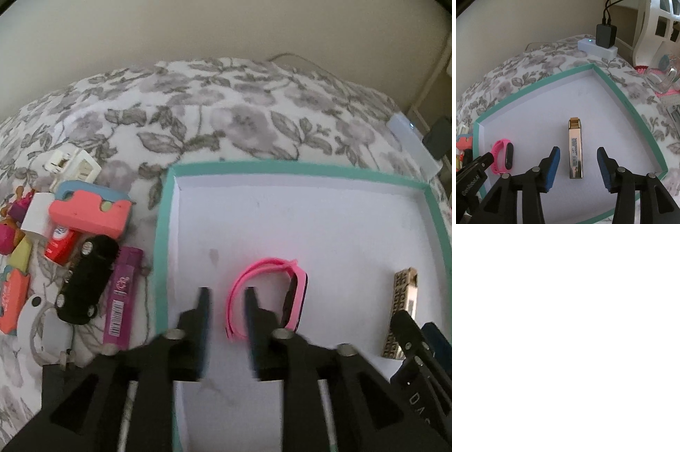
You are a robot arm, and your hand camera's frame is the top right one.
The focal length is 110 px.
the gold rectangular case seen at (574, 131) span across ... 1.6 centimeters
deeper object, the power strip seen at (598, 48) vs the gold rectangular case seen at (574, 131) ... the power strip
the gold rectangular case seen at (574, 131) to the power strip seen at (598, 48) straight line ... 23.6 centimeters
